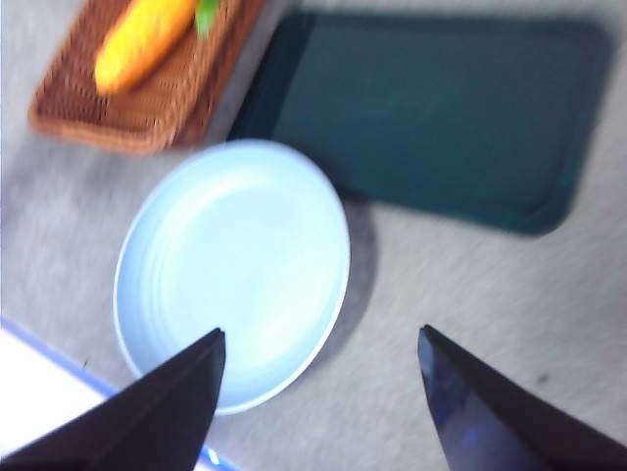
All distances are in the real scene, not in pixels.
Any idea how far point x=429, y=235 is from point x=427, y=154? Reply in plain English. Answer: 0.058 m or so.
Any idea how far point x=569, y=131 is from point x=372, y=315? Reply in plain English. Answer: 0.164 m or so.
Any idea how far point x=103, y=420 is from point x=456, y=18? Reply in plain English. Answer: 0.342 m or so.
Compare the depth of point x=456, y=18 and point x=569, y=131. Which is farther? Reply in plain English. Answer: Point x=456, y=18 is further.
